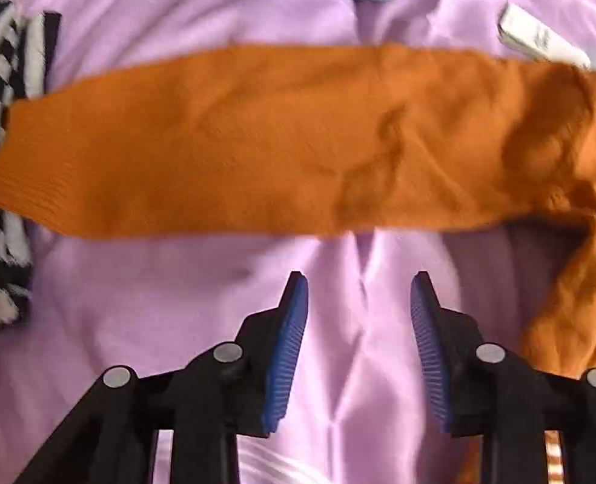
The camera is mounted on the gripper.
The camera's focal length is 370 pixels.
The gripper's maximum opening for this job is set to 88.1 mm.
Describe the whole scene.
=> An orange knit sleeve stretches across a wrinkled light purple cloth, with more of the orange garment at the right. A black-and-white patterned fabric is at the left edge and a small white item is at the top right. Two black gripper jaws with ridged blue pads reach in from the bottom, open and holding nothing.
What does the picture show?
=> An orange knit garment with a long sleeve lies on purple fabric in front of a gripper's two open jaws.
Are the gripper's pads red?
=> No, they are blue.
The pink bedspread near (180, 314) nearer to the lens than point (469, 234)? True or false?
=> true
I need to know: is point (326, 343) over 22 centimetres from the camera? True or false?
=> false
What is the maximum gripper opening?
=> 88.1 mm
